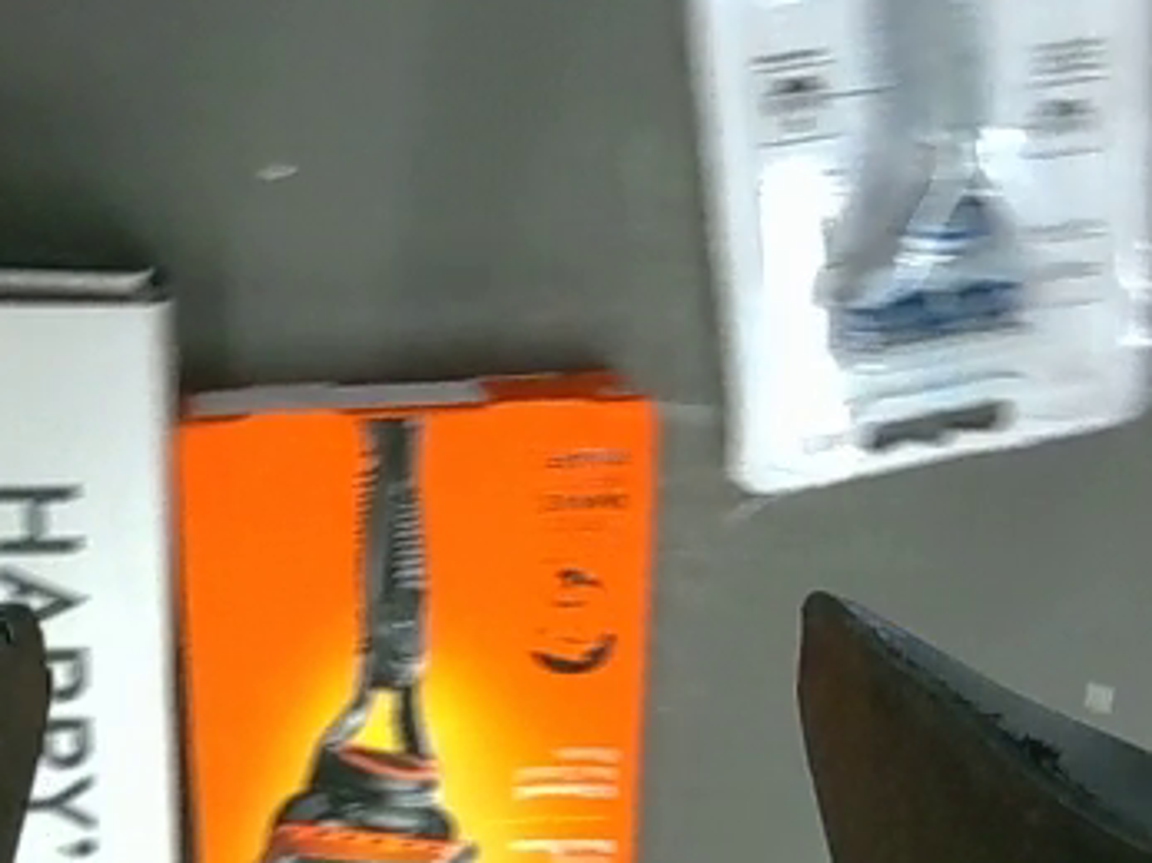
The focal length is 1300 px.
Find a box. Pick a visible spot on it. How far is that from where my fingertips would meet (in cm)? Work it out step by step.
Where the fingertips would meet: at (417, 630), depth ≈ 14.9 cm
Box: at (416, 562), depth ≈ 27.4 cm
Forward = object depth − fingertip depth = 27.4 − 14.9 = 12.5 cm
Right of the fingertips ≈ 0.1 cm
Down from the fingertips ≈ 0.2 cm
Distance = √(forward² + right² + down²) = √(12.5² + 0.1² + 0.2²) = 12.5 cm
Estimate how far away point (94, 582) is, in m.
0.254
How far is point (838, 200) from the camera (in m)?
0.284
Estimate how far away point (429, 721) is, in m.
0.286
